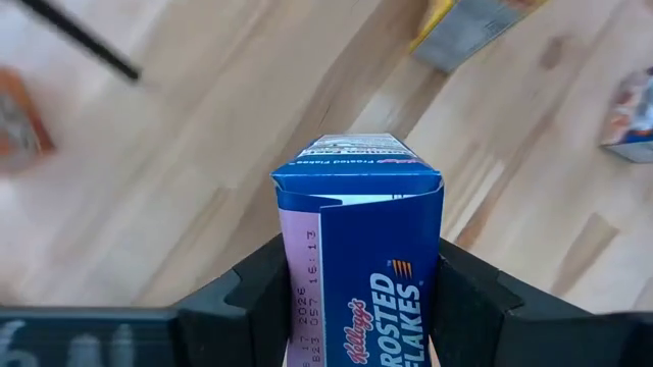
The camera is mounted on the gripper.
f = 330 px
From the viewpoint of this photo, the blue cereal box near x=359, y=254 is 7.4 cm away.
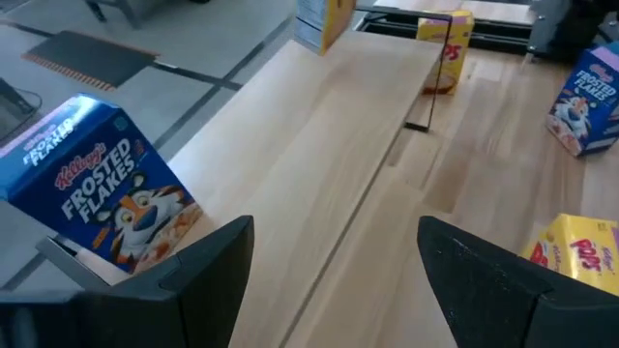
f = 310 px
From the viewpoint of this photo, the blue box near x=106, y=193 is 19.2 cm away.
